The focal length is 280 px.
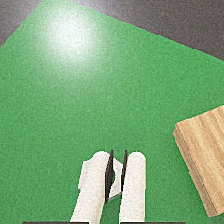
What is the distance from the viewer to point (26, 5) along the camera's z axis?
25.9cm

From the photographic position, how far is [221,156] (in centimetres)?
17.6

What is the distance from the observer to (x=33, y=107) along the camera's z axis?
0.726 feet

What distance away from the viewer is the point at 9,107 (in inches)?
8.76
